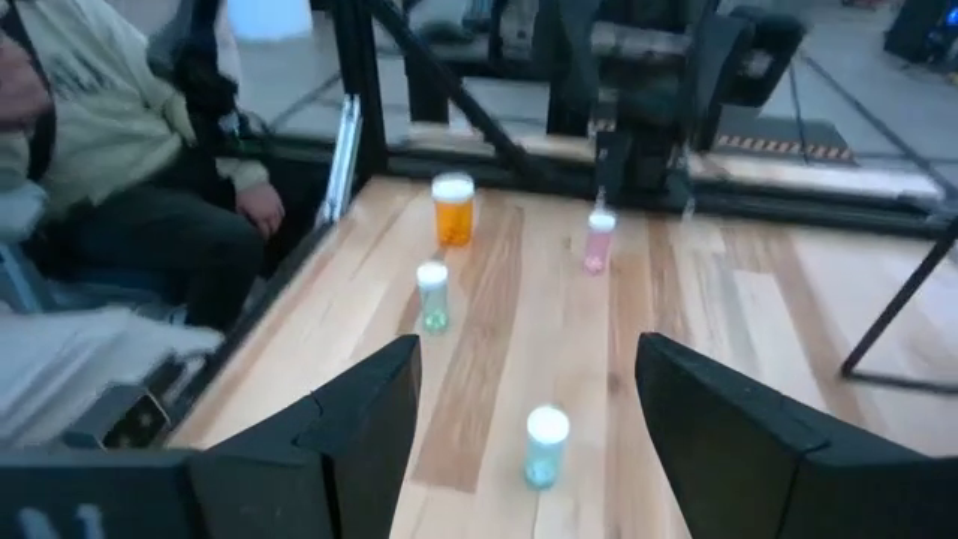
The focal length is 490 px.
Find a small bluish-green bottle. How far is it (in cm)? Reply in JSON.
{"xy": [434, 271], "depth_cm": 42.0}
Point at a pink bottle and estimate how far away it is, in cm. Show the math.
Position in the image: (600, 217)
Edge pixels: (591, 273), (604, 210)
Size in the image = √((604 - 591)² + (273 - 210)²) = 64 px
Actual size ≈ 7.0 cm
Distance = focal length × actual size / size in the image = 490 × 7.0 / 64 = 53.6 cm
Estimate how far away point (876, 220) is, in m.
0.577
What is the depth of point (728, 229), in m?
0.587
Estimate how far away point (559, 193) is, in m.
0.636
